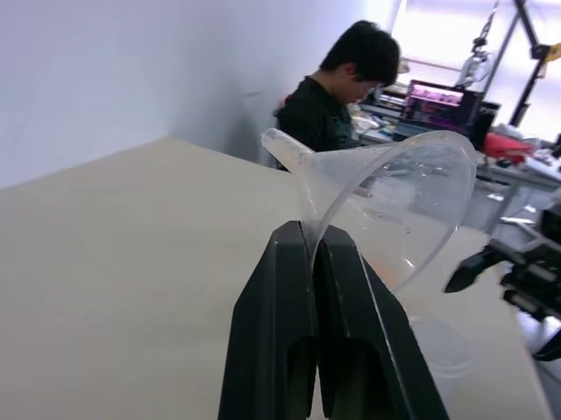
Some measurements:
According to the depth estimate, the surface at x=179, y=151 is 0.793 m from the camera.
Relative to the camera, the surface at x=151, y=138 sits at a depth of 0.807 m.
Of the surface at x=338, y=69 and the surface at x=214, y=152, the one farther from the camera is the surface at x=338, y=69.
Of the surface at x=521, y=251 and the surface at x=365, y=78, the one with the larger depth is the surface at x=365, y=78.
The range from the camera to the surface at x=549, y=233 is 0.314 m.
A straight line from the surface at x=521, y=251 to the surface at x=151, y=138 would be 0.748 m long.
